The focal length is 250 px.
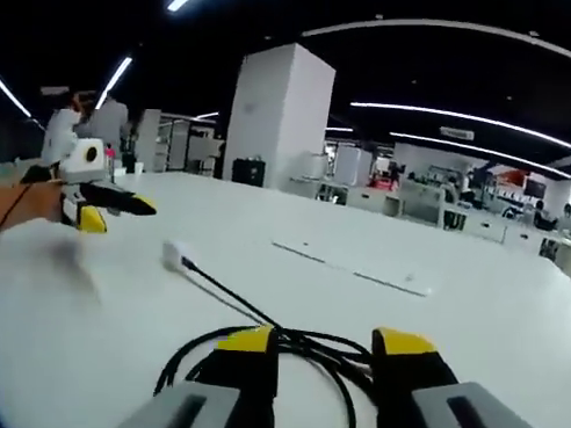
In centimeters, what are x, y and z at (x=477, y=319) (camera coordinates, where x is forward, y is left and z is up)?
(20.7, -22.7, -12.9)

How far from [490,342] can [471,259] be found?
0.269 m

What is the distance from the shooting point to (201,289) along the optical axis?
0.215 meters

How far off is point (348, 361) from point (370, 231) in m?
0.310

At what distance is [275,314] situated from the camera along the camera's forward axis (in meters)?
0.202

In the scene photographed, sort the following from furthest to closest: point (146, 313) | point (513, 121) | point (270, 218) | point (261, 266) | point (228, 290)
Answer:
point (513, 121) → point (270, 218) → point (261, 266) → point (228, 290) → point (146, 313)

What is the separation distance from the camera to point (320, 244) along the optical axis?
347 mm

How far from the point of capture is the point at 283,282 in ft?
0.817

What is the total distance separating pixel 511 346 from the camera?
15.5 centimetres

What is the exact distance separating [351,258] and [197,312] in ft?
0.707

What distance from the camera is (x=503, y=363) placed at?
0.443 feet

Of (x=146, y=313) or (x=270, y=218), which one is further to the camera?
(x=270, y=218)

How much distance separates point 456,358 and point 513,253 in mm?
576

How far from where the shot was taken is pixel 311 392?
0.428 feet

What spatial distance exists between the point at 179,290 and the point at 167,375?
92 mm

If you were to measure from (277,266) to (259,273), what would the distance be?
27 mm

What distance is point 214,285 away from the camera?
224 mm

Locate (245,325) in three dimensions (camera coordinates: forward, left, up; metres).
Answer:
(0.184, 0.035, -0.090)

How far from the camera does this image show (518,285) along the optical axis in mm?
288

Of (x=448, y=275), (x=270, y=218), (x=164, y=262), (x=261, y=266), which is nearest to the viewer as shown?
(x=164, y=262)

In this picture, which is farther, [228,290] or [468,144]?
[468,144]

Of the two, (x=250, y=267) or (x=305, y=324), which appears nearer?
(x=305, y=324)

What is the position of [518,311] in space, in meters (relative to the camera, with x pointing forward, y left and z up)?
(0.215, -0.338, -0.145)
